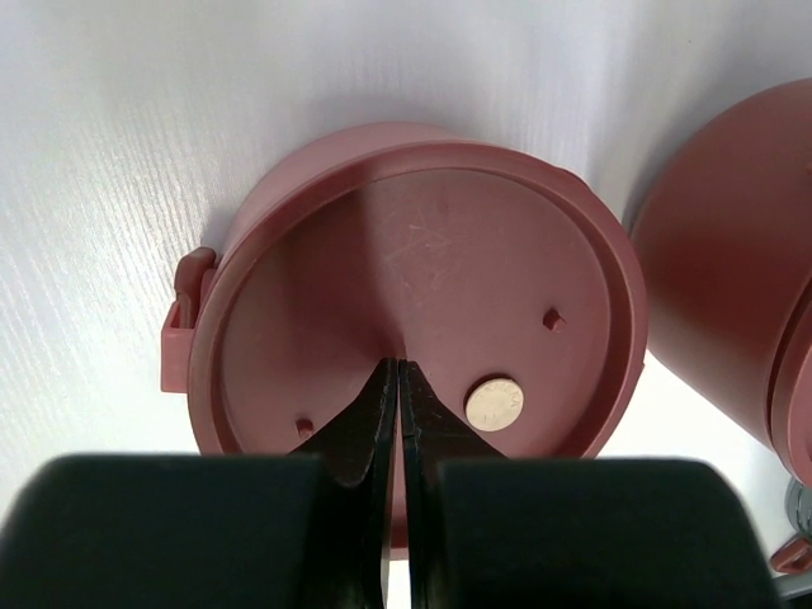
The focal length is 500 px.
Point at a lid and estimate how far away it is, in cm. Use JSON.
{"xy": [470, 260], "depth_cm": 14.7}
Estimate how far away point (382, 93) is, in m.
0.179
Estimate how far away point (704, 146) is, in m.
0.192
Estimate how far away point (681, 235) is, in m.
0.188
